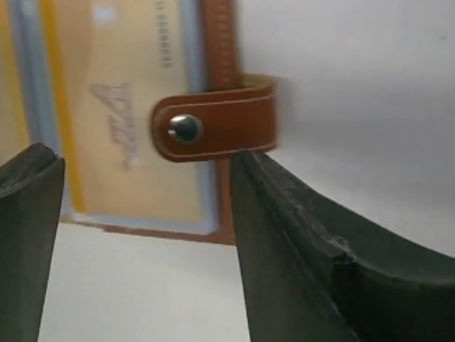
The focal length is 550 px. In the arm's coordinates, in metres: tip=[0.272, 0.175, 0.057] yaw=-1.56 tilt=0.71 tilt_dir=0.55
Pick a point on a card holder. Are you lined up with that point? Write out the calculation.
Card holder: pixel (98, 58)
Where the gripper would land if it went straight down: (202, 124)
Error right in the picture: about -0.044 m
Error up in the picture: about 0.015 m
Picture right, in the arm's axes = (cos(yaw), sin(yaw)) = (cos(-1.56), sin(-1.56)) = (0.011, -1.000)
Picture up, in the arm's axes = (-sin(yaw), cos(yaw)) = (1.000, 0.011)
Move = error right * picture right + error up * picture up = -0.044 * (0.011, -1.000) + 0.015 * (1.000, 0.011) = (0.015, 0.044) m
New position = tip + move = (0.272, 0.175) + (0.015, 0.044) = (0.287, 0.219) m
Length of the move = sqrt(0.015^2 + 0.044^2) = 0.046 m
Lined up (within 0.02 m)? 0.046 >= 0.02, so no
